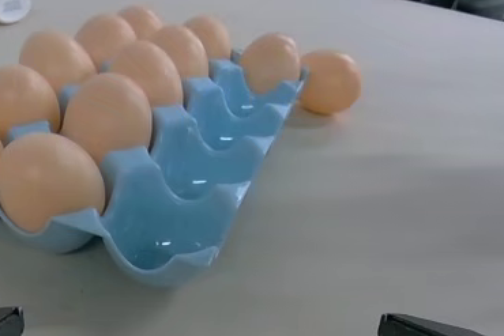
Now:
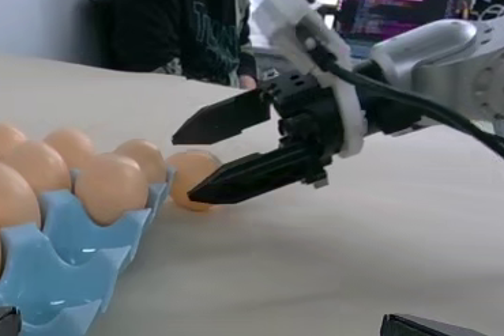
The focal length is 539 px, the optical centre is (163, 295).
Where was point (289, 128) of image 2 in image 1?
moved
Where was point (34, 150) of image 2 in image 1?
[177, 34]
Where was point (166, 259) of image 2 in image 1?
[296, 158]
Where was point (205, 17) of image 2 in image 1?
out of view
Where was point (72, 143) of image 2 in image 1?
[209, 32]
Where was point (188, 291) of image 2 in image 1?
[317, 190]
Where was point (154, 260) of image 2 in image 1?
[283, 158]
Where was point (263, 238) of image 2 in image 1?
[394, 148]
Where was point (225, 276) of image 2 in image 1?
[354, 180]
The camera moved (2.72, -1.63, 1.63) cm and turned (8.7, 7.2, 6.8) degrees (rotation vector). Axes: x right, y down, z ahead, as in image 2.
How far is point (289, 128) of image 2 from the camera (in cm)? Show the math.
In image 1: it moved, so can't triangulate
Depth ≈ 32.0 cm
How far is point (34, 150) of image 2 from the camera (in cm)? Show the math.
In image 1: (177, 34)
Lens distortion: small
With the camera's turn undone = (177, 34) rotated by (-8.7, -7.2, -6.8) degrees = (85, 131)
Parallax in x = 85 - 34 = 51 px
Pixels from centre = 85 - 163 = -78 px
Depth = (focal length × move right - pixels from centre × move ahead) / parallax = (539 × 2.72 - (-78) × 1.63) / 51 = (1466.08 - (-127.14)) / 51 = 1593.22 / 51 = 31.2 cm
